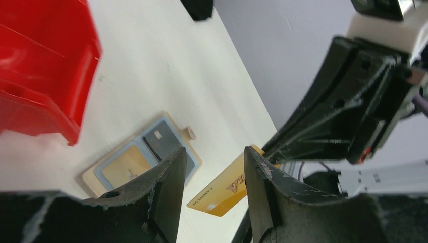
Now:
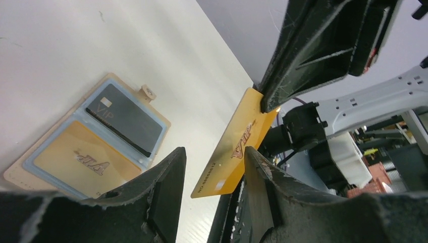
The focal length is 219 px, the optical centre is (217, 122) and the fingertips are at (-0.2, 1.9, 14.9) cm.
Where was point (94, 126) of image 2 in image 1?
[145, 152]
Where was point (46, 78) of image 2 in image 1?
[122, 109]
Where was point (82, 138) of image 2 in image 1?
[136, 160]
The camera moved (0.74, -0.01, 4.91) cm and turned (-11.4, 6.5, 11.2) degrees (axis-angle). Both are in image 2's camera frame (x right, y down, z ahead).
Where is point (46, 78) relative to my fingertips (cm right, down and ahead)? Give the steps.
Match in image 1: (122, 109)
Lens distortion: small
Without the rotation = (122, 109) rotated by (11.4, -6.5, -11.2) degrees = (83, 85)
Parallax in x = 83 - 46 = 37 px
Pixels from centre = 83 - 217 = -134 px
Depth = (focal length * move right - pixels from centre * move ahead) / parallax = (219 * 0.74 - (-134) * 4.91) / 37 = (162.06 - (-657.94)) / 37 = 820 / 37 = 22.2 cm
Right of the camera ~ -17.6 cm
Down from the camera ~ -4.5 cm
Offset = (right, down, depth) - fingertips = (-17.6, -4.5, 22.2) - (-0.2, 1.9, 14.9) = (-17.4, -6.4, 7.3) cm
Would closing now pinch that exact spot? no
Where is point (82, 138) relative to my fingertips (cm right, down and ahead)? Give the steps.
Match in image 1: (136, 160)
Lens distortion: small
Without the rotation = (136, 160) rotated by (11.4, -6.5, -11.2) degrees = (114, 135)
Parallax in x = 114 - 82 = 32 px
Pixels from centre = 114 - 217 = -103 px
Depth = (focal length * move right - pixels from centre * move ahead) / parallax = (219 * 0.74 - (-103) * 4.91) / 32 = (162.06 - (-505.73)) / 32 = 667.79 / 32 = 20.9 cm
Right of the camera = (x - centre x) * depth / focal length = (82 - 217) * 20.9 / 219 = -12.9 cm
Down from the camera = (y - centre y) * depth / focal length = (138 - 122) * 20.9 / 219 = 1.5 cm
Offset = (right, down, depth) - fingertips = (-12.9, 1.5, 20.9) - (-0.2, 1.9, 14.9) = (-12.7, -0.4, 6.0) cm
Would closing now pinch that exact spot? no
